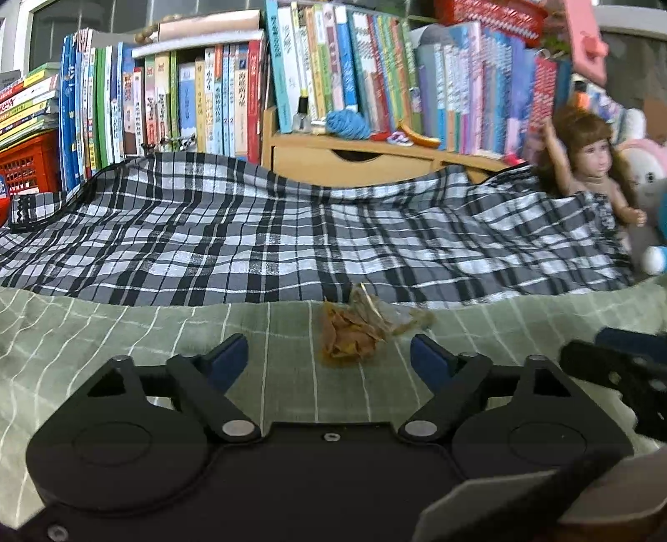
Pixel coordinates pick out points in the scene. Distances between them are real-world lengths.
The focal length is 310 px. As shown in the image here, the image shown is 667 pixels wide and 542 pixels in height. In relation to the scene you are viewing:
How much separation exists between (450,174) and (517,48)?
278mm

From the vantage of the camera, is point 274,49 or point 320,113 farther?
point 320,113

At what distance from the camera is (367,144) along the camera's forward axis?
1.365 feet

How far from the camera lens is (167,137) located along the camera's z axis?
1.315ft

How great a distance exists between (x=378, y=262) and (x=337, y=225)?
0.084m

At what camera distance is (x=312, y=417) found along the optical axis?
15.5 cm

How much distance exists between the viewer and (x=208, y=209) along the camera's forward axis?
1.234 feet

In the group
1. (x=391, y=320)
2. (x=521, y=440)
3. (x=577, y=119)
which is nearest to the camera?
(x=521, y=440)

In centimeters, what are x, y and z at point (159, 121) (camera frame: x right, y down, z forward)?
(-26.0, -21.5, 38.4)

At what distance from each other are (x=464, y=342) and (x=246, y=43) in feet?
1.444

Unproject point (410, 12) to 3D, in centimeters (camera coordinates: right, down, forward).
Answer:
(18.2, -57.5, 52.7)

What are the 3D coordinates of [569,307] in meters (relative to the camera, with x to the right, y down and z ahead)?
(0.232, 0.043, 0.236)

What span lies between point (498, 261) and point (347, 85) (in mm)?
334

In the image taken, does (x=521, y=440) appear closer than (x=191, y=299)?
Yes

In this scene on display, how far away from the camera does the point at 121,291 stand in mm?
221

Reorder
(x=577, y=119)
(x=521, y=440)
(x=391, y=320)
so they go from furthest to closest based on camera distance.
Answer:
(x=577, y=119)
(x=391, y=320)
(x=521, y=440)

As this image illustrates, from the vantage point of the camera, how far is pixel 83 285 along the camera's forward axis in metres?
0.222

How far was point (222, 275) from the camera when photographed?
0.853 ft

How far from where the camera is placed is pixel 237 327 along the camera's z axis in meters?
0.201

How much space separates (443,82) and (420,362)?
1.387 ft

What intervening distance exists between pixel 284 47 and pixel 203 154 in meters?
0.198

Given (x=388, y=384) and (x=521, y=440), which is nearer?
(x=521, y=440)

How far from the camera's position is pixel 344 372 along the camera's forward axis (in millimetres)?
181
